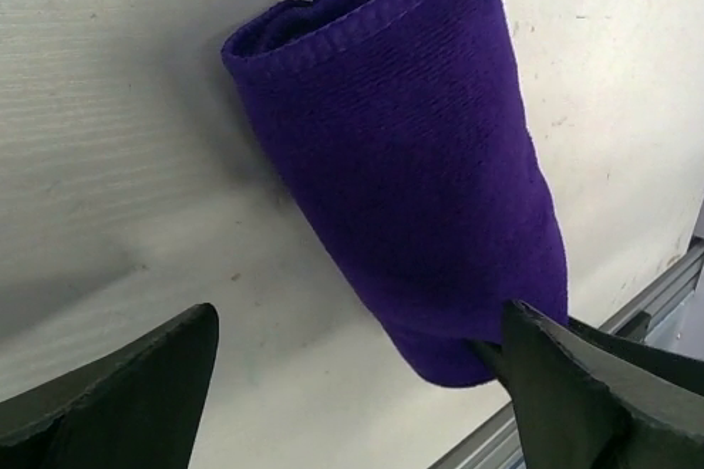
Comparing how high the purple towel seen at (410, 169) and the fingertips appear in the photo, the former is higher.
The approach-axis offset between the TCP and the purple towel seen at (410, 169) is 20 millimeters.
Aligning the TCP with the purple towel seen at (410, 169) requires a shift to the right.
